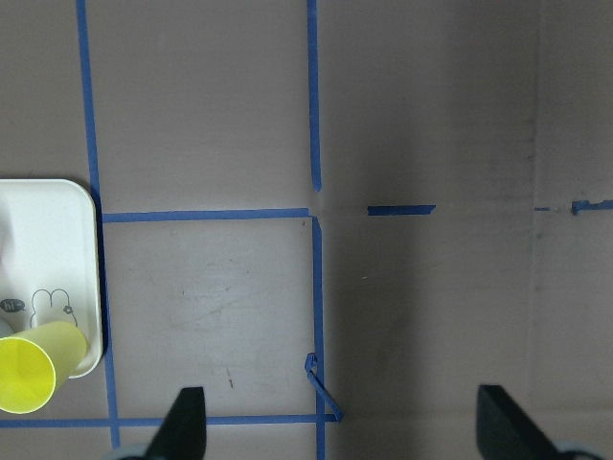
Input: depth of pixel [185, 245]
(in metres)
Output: The depth is 0.489 m.
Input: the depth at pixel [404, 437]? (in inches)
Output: Close to 20.3 in.
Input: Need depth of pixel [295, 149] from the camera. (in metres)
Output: About 0.477 m from the camera.
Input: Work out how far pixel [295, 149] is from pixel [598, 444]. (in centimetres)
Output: approx 49.2 cm
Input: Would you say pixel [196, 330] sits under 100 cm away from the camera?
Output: yes
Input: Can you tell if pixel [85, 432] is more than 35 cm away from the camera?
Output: yes
